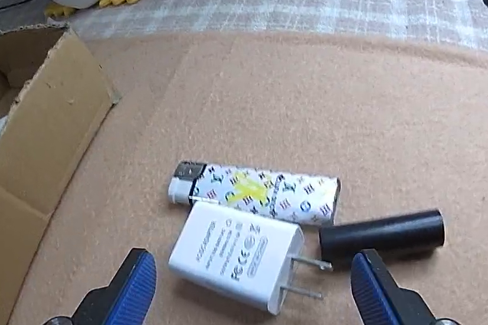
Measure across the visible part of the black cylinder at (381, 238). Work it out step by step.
Actual size: about 1.5 cm
Opposite edges: (378, 218), (384, 255)
Size in the image = sqrt((384 - 378)^2 + (255 - 218)^2) = 37 px
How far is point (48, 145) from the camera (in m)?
0.18
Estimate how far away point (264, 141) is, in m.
0.19
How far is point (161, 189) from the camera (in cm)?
19.2
